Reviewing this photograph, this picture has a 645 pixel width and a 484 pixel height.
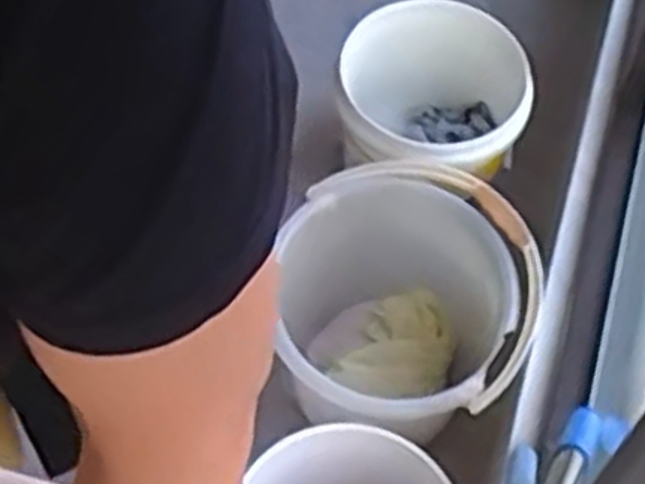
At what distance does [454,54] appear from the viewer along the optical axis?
4.966ft

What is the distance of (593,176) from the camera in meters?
1.277

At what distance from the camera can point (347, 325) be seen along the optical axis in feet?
4.653

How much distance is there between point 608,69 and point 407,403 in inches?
20.34

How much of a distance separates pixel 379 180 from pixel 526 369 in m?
0.300

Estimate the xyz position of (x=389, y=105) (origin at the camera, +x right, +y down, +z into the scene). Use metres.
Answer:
(0.104, -0.211, 1.622)

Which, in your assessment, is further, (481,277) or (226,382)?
(481,277)

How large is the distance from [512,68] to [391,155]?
0.782 ft

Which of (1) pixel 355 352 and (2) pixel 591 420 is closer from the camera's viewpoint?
(2) pixel 591 420

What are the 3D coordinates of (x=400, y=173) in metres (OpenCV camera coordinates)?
(0.096, -0.085, 1.296)

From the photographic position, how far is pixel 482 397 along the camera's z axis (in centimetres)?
115.4

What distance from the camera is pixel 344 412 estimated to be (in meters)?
1.159

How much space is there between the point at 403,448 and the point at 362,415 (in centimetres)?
5.8

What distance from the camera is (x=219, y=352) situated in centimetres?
35.5

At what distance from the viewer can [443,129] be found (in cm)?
156.3

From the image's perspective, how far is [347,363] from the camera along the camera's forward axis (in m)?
1.404

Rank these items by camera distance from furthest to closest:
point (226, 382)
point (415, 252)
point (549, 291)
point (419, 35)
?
point (419, 35) > point (415, 252) > point (549, 291) > point (226, 382)

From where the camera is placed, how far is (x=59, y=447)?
0.657 metres

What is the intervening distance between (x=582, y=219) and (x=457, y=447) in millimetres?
326

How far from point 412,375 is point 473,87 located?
42.7cm

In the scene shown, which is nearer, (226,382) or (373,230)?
(226,382)

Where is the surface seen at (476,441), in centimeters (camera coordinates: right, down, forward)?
(16.6, 21.4, 114.2)

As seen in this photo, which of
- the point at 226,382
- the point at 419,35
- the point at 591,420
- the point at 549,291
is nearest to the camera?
the point at 226,382
